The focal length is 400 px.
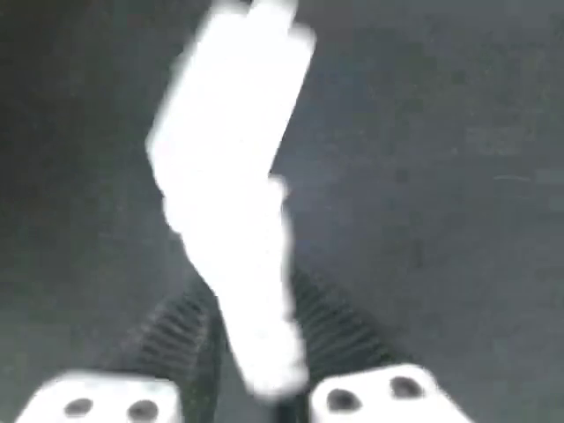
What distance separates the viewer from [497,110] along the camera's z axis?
12.2 centimetres

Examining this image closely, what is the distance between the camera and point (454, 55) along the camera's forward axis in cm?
11.5

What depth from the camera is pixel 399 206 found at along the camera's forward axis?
13.2cm

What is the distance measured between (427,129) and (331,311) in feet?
0.209

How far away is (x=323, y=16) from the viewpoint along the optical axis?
10.9 cm

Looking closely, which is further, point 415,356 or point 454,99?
point 415,356

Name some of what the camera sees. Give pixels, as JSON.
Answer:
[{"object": "long white plug", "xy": [233, 176]}]

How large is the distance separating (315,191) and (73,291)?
87 millimetres

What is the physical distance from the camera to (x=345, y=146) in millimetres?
123

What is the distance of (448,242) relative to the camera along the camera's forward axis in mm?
138

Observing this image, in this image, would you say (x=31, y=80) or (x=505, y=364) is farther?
(x=505, y=364)

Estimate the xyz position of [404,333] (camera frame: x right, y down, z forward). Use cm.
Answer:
(4.8, 4.8, 15.2)

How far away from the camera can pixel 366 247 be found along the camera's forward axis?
13.6cm

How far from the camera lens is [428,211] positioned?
0.436 feet

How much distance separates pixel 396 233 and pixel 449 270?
2.6cm

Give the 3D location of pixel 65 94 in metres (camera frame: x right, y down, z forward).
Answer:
(-0.058, -0.031, 0.111)

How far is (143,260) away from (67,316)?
0.114 feet

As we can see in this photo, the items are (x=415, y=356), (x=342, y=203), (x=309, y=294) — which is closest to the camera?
(x=309, y=294)
